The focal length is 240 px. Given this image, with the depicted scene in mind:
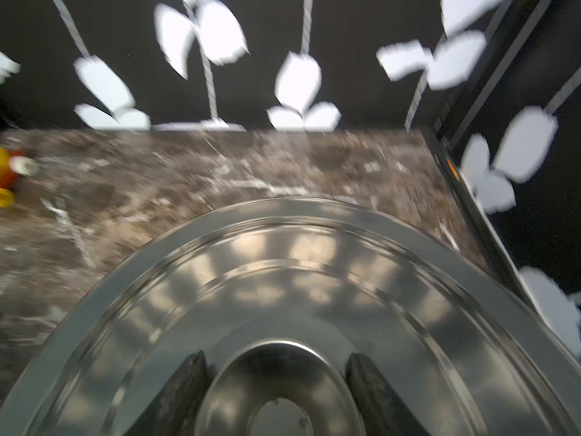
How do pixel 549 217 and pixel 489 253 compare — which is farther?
pixel 549 217

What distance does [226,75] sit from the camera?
40.8cm

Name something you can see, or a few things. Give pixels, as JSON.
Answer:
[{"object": "lid", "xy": [305, 264]}]

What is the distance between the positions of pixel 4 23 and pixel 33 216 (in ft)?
0.877

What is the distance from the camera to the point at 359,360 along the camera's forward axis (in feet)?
0.275

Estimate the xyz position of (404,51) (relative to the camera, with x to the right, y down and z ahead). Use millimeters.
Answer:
(178, -244, 405)

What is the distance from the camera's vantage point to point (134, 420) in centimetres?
10.6

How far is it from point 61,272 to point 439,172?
55.9 centimetres

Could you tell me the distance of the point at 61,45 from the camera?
0.359 meters

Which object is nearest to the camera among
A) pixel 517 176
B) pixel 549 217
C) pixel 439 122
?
pixel 549 217

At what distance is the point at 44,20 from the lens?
1.102 feet

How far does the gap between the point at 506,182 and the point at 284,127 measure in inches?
15.08

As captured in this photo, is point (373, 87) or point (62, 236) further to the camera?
point (373, 87)

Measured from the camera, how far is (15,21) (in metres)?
0.334

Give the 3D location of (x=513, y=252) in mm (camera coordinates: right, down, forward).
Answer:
(347, 51, 405)

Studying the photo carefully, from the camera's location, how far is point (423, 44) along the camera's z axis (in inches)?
15.71

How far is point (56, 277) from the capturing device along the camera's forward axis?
0.909 ft

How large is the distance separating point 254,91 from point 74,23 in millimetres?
274
